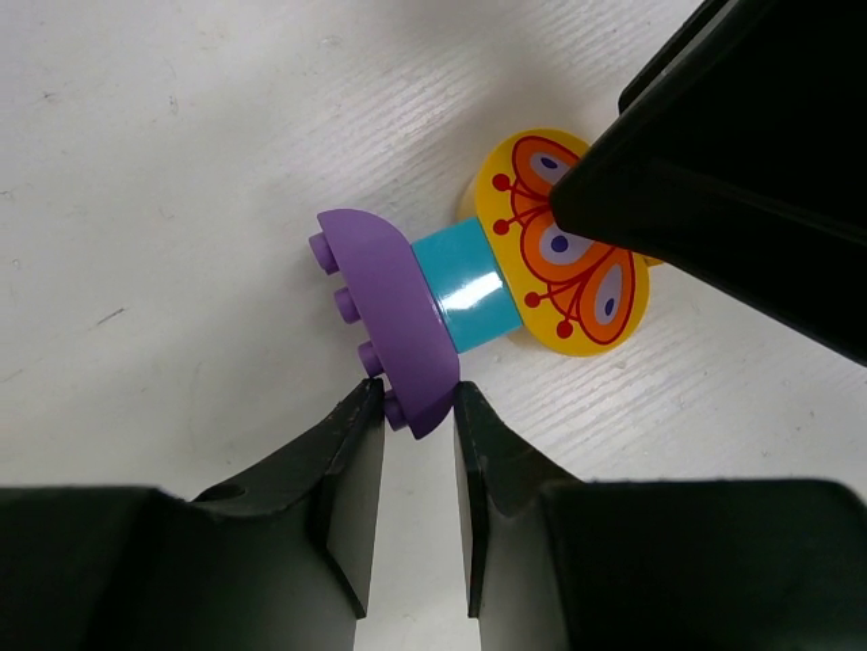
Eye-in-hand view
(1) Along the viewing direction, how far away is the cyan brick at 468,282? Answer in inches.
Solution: about 5.4 in
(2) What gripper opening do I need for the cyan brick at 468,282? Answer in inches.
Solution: about 0.7 in
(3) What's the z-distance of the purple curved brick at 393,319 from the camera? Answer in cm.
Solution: about 13.4 cm
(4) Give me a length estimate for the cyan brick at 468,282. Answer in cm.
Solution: about 3.1 cm
